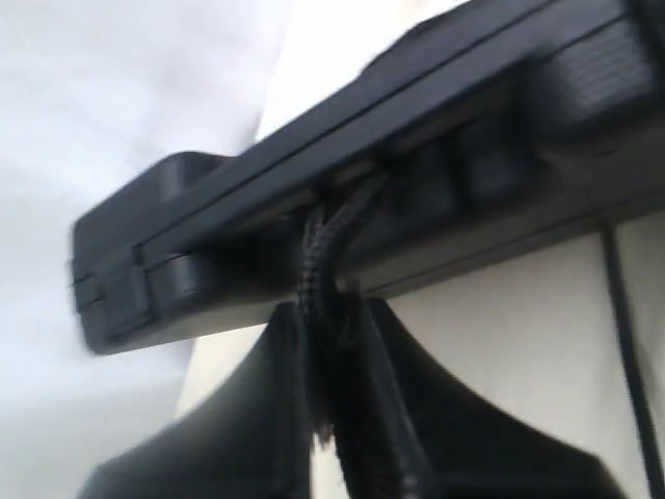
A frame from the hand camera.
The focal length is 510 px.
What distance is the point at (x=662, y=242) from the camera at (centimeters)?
roughly 25.3 cm

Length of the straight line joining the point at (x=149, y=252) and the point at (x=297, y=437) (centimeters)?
roughly 10.4 cm

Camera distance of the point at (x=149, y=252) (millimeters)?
roughly 169 mm

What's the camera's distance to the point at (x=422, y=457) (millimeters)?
roughly 56 mm

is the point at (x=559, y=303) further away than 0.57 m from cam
no

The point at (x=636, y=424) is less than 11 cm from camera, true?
no

